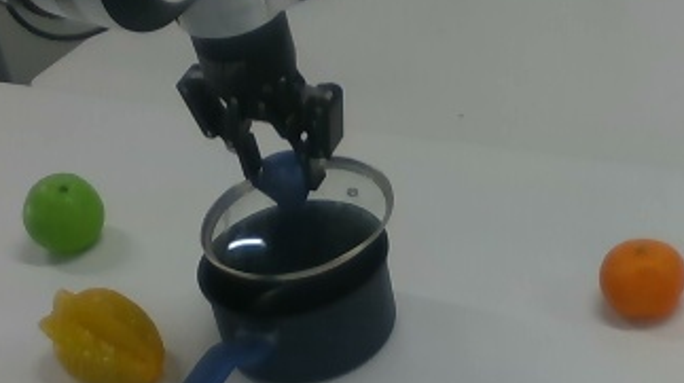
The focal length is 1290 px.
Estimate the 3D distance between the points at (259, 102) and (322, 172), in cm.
9.0
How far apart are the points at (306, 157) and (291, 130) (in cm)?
3.0
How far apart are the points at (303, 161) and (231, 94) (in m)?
0.082
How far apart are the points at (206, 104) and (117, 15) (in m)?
0.239
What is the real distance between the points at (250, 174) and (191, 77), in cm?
10.2
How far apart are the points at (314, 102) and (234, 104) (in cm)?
7.1
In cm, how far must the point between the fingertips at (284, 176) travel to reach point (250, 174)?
2.9
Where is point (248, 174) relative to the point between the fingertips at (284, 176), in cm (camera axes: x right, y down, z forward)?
-3.1, -0.2, 0.1
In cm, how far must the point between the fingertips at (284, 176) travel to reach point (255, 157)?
3.1
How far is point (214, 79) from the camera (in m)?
0.980
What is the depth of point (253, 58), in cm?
96.0
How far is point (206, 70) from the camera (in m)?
0.981
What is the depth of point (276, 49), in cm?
97.0
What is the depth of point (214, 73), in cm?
97.4
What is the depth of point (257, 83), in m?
0.975
